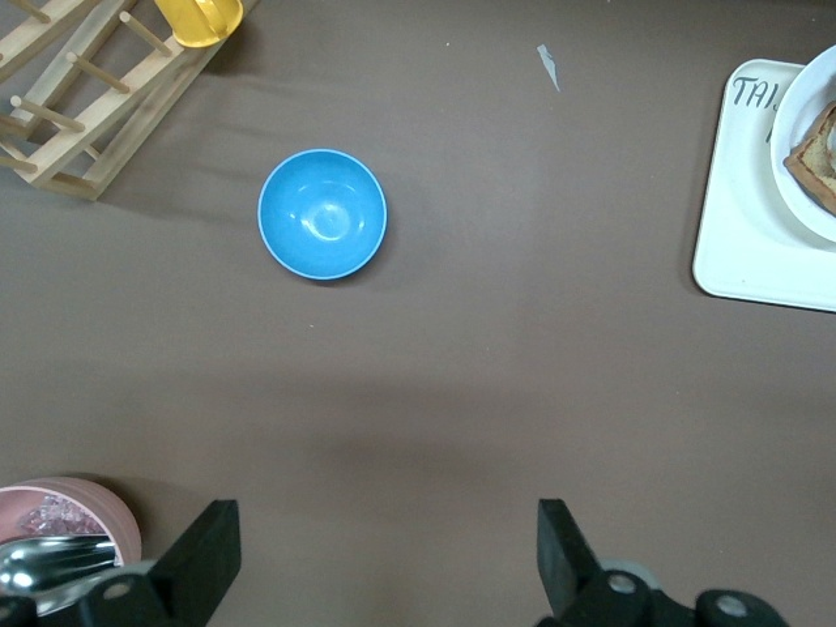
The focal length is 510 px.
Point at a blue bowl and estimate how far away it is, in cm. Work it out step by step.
Pixel: (320, 203)
Opposite edges: (322, 149), (322, 278)
Size in pixels = 278 - 149 = 129 px
Actual size: about 13.7 cm
Distance = focal length * actual size / size in pixels = 510 * 13.7 / 129 = 54.2 cm
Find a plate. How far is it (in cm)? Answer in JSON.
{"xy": [807, 94], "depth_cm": 56.8}
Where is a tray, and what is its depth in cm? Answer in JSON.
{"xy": [759, 255], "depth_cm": 58.7}
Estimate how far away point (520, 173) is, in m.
0.578
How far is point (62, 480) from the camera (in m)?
0.569
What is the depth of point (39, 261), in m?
0.582
